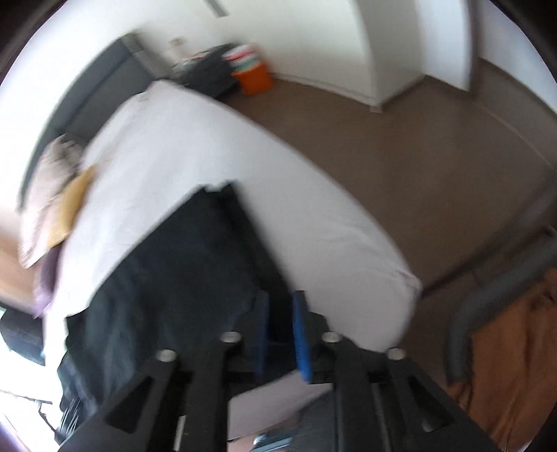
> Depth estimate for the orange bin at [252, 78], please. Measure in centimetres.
The depth is 118.1 cm.
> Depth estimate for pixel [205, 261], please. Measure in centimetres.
The depth is 19.1 cm.
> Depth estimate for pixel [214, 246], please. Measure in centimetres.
The depth is 19.5 cm.
